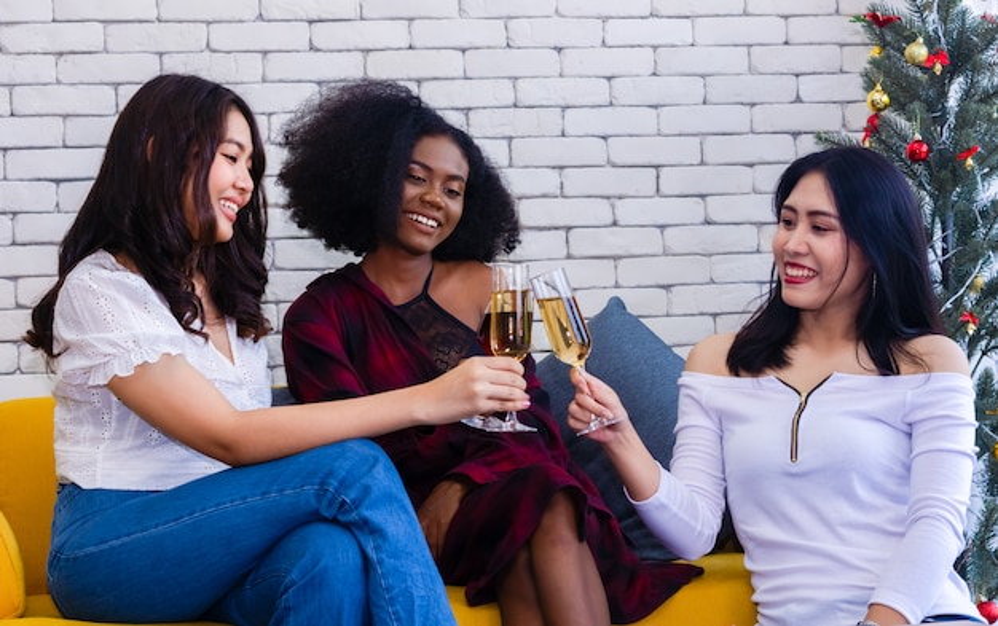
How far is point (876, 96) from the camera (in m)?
2.912
